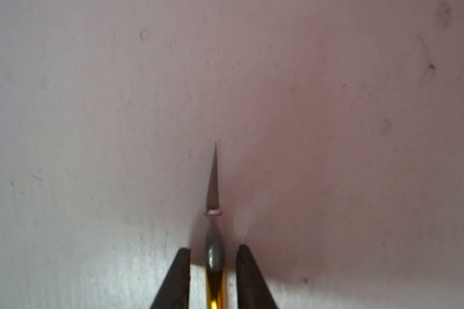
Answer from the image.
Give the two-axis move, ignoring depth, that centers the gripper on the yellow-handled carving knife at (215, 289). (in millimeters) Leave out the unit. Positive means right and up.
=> [0, -7]
